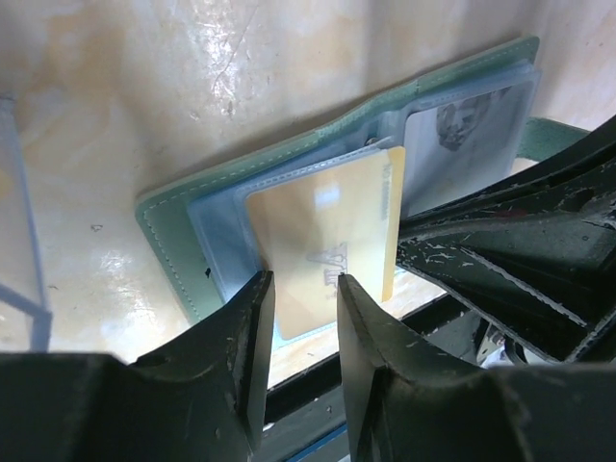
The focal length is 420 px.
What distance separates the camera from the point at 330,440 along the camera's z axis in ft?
0.99

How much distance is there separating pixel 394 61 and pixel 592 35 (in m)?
0.12

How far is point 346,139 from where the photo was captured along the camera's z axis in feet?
0.47

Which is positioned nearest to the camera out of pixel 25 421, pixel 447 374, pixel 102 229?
pixel 25 421

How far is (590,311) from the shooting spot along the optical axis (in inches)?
5.37

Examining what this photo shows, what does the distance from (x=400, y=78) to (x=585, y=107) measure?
0.14 m

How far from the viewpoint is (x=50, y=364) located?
33 millimetres

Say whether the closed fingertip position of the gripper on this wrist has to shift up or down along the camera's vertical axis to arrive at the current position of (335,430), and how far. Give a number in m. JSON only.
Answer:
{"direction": "down", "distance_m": 0.126}

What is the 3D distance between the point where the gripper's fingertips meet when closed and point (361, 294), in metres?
0.03

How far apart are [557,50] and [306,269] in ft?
0.48

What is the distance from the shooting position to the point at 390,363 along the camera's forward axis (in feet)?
0.24

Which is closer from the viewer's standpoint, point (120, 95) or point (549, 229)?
point (120, 95)

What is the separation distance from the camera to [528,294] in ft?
0.50

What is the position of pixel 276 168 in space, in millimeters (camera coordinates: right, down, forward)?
(-10, -20, 131)

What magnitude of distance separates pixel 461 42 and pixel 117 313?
151mm

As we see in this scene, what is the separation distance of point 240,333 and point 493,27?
0.14m

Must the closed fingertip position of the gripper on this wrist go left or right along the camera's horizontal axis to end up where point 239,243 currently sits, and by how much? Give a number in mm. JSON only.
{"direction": "left", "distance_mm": 21}

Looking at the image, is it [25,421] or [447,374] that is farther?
[447,374]

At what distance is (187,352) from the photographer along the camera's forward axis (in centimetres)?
7.8

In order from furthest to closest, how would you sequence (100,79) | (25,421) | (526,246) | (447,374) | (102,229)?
(526,246)
(102,229)
(100,79)
(447,374)
(25,421)

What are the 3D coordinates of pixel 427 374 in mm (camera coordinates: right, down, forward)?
(19, 23, 67)

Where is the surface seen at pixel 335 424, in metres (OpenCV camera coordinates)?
(0.019, 0.139, 0.297)

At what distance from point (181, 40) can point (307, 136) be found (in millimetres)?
48

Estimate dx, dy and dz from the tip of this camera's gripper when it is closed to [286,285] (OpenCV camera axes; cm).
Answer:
(-0.6, 0.1, 0.7)

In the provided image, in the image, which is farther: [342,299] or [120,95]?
[342,299]

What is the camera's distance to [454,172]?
0.18 metres

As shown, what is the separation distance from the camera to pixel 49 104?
9.2 centimetres
